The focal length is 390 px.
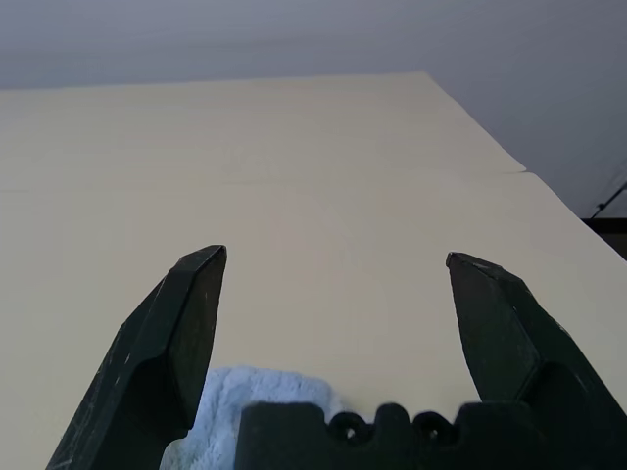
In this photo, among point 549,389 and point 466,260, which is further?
point 466,260

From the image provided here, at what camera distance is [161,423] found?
0.077m

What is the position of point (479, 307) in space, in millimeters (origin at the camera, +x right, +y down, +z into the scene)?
(45, 19, 101)

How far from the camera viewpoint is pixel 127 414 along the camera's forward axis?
0.214ft

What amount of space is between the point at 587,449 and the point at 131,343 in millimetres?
84

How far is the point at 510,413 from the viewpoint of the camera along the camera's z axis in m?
0.061

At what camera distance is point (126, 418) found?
0.065 metres

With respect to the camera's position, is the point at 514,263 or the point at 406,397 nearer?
the point at 406,397

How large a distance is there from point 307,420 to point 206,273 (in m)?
0.051

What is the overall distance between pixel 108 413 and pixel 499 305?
0.278 feet

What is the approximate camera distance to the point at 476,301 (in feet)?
0.337

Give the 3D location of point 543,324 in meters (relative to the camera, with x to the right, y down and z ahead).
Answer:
(0.051, 0.020, 0.083)

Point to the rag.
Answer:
[220, 406]

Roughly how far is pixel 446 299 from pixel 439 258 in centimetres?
4.2

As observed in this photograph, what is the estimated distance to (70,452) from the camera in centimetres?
5.7

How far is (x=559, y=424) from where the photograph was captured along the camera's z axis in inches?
2.84

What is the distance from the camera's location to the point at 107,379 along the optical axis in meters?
0.067

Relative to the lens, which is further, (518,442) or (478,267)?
(478,267)
